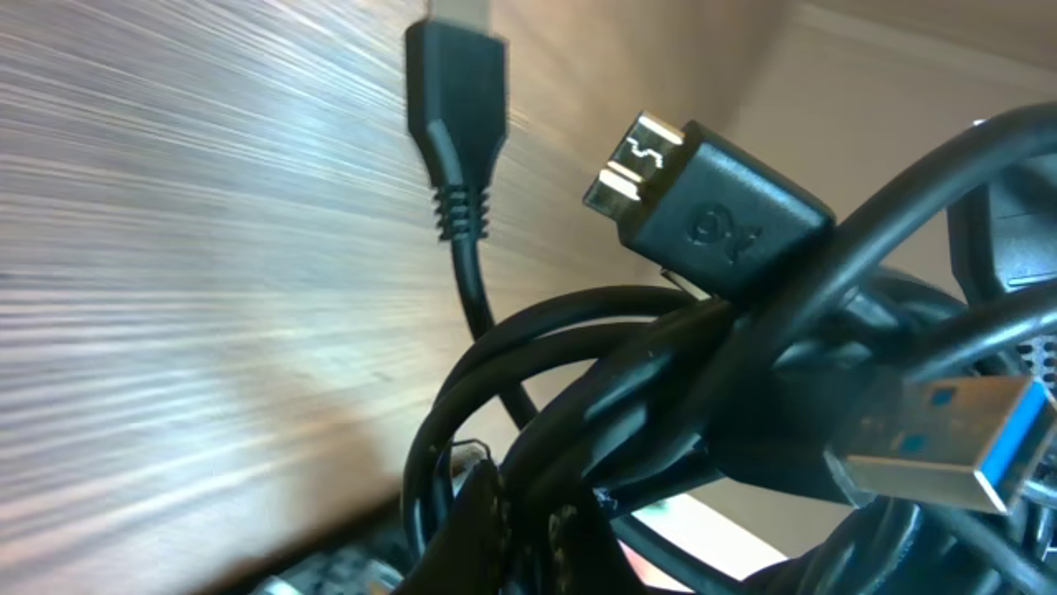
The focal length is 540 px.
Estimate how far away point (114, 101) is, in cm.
17.1
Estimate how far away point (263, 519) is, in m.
0.35
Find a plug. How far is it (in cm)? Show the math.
Pixel: (710, 214)
Edges: (612, 152), (784, 263)
Size in pixels = √((784 − 612)² + (263 − 152)²) = 205 px
Actual size ≈ 3.2 cm
Distance from the camera = focal length × actual size / size in pixels = 540 × 3.2 / 205 = 8.4 cm
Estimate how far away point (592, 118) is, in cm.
44.9
